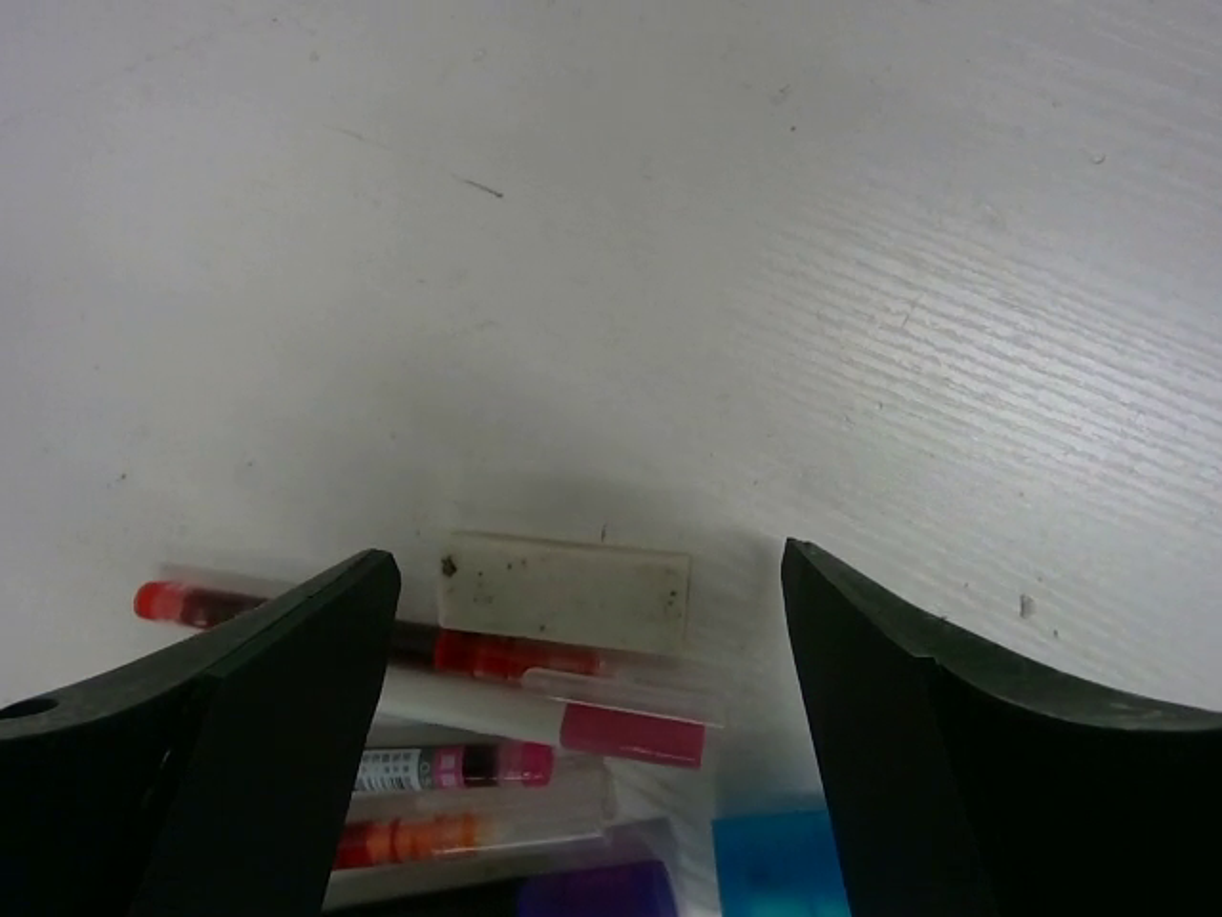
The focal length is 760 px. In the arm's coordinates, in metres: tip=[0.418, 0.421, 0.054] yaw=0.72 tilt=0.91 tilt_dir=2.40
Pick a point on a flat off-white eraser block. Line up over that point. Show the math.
Flat off-white eraser block: at (564, 587)
Spot straight below the gripper: (598, 555)
Offset right in the image ≈ -0.007 m
Offset up in the image ≈ -0.007 m
Image right, in the arm's axes = (cos(yaw), sin(yaw)) = (cos(0.72), sin(0.72)) = (0.752, 0.659)
Image up, in the arm's axes = (-sin(yaw), cos(yaw)) = (-0.659, 0.752)
Move = offset right × image right + offset up × image up = -0.007 × (0.752, 0.659) + (-0.007) × (-0.659, 0.752) = (-0.001, -0.010) m
New position = tip + move = (0.418, 0.421) + (-0.001, -0.010) = (0.417, 0.411) m
Distance to move = √((-0.001)² + (-0.010)²) = 0.010 m
Lined up already (within 0.02 m)? 0.010 < 0.02, so yes
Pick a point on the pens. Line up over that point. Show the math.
Pens: at (478, 654)
Spot straight below the gripper: (598, 555)
Offset right in the image ≈ -0.027 m
Offset up in the image ≈ -0.022 m
Image right, in the arm's axes = (cos(yaw), sin(yaw)) = (cos(0.72), sin(0.72)) = (0.752, 0.659)
Image up, in the arm's axes = (-sin(yaw), cos(yaw)) = (-0.659, 0.752)
Move = offset right × image right + offset up × image up = -0.027 × (0.752, 0.659) + (-0.022) × (-0.659, 0.752) = (-0.006, -0.034) m
New position = tip + move = (0.418, 0.421) + (-0.006, -0.034) = (0.412, 0.387) m
Distance to move = √((-0.006)² + (-0.034)²) = 0.035 m
Lined up already (within 0.02 m)? 0.035 ≥ 0.02, so no
